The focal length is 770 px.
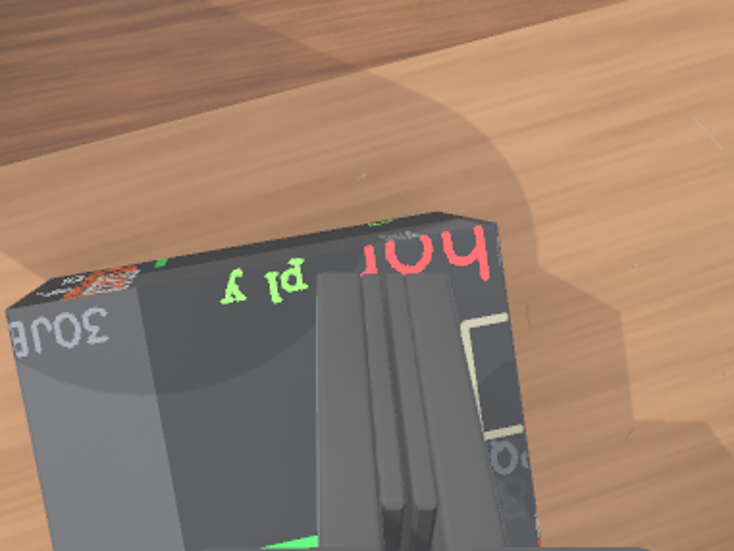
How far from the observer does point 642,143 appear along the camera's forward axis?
19.5cm

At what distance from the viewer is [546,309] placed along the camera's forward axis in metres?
0.20

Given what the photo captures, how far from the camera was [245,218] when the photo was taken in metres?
0.18

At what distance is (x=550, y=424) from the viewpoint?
201mm

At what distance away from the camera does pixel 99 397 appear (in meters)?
0.14

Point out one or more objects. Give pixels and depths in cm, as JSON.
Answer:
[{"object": "box", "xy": [224, 407], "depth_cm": 14.2}]

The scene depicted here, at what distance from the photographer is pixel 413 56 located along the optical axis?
182mm

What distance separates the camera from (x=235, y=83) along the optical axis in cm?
17.4

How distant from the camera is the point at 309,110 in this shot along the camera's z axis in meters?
0.18

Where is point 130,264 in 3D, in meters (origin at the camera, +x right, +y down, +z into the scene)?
(-0.054, -0.003, 0.173)

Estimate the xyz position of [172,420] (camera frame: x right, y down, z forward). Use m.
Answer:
(-0.036, 0.026, 0.140)
